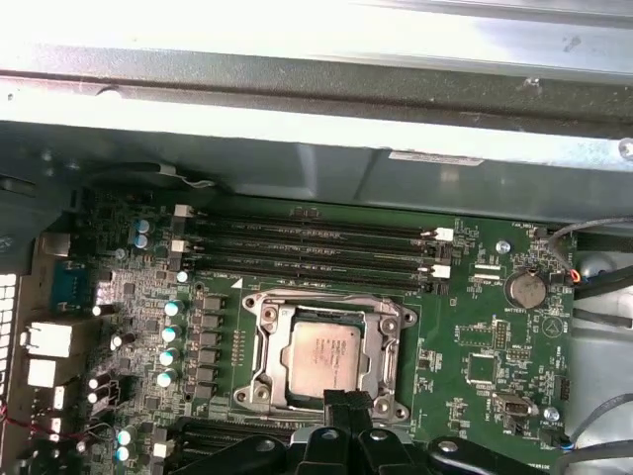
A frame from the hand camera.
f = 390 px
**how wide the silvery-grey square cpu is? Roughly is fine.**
4 cm.

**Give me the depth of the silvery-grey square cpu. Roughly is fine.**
22 cm.

